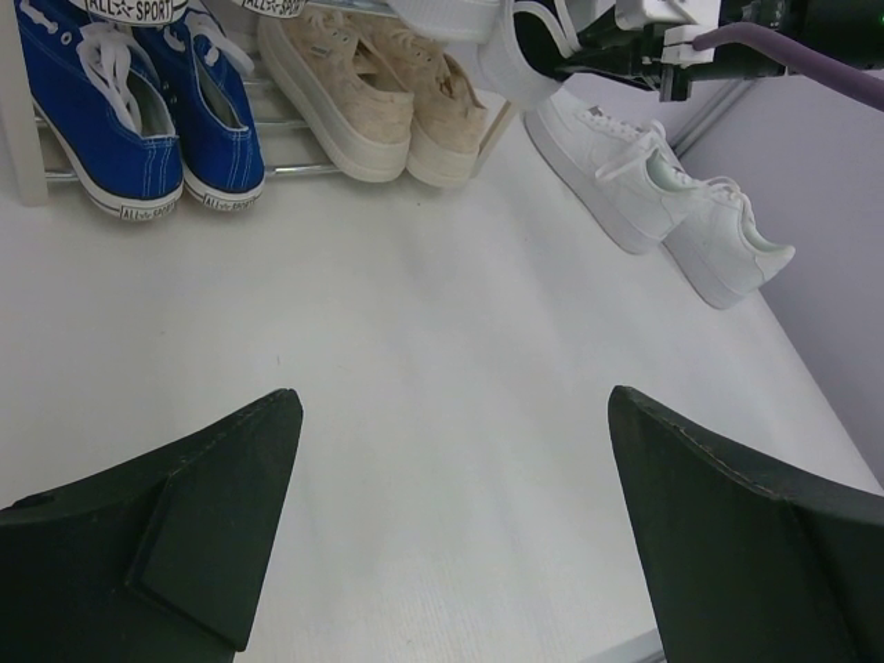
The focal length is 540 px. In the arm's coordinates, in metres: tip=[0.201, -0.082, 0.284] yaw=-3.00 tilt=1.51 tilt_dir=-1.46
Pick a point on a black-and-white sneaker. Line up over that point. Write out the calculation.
Black-and-white sneaker: pixel (532, 40)
Going straight down, the gripper lands at: (281, 585)
Error right in the image ≈ 0.081 m
Error up in the image ≈ 0.345 m
Image right, in the arm's axes = (cos(yaw), sin(yaw)) = (cos(-3.00), sin(-3.00)) = (-0.990, -0.141)
Image up, in the arm's axes = (-sin(yaw), cos(yaw)) = (0.141, -0.990)
Move = error right · image right + error up · image up = 0.081 · (-0.990, -0.141) + 0.345 · (0.141, -0.990) = (-0.032, -0.353) m
Goal = tip + move = (0.201, -0.082) + (-0.032, -0.353) = (0.169, -0.435) m
Length of the move = √((-0.032)² + (-0.353)²) = 0.354 m
Lined up already (within 0.02 m)? 0.354 ≥ 0.02, so no
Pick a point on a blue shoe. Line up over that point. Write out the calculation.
Blue shoe: pixel (97, 95)
Going straight down, the gripper lands at: (281, 585)
Error right in the image ≈ -0.199 m
Error up in the image ≈ 0.279 m
Image right, in the arm's axes = (cos(yaw), sin(yaw)) = (cos(-3.00), sin(-3.00)) = (-0.990, -0.141)
Image up, in the arm's axes = (-sin(yaw), cos(yaw)) = (0.141, -0.990)
Move = error right · image right + error up · image up = -0.199 · (-0.990, -0.141) + 0.279 · (0.141, -0.990) = (0.236, -0.248) m
Goal = tip + move = (0.201, -0.082) + (0.236, -0.248) = (0.437, -0.330) m
Length of the move = √(0.236² + (-0.248)²) = 0.342 m
Lined up already (within 0.02 m)? 0.342 ≥ 0.02, so no
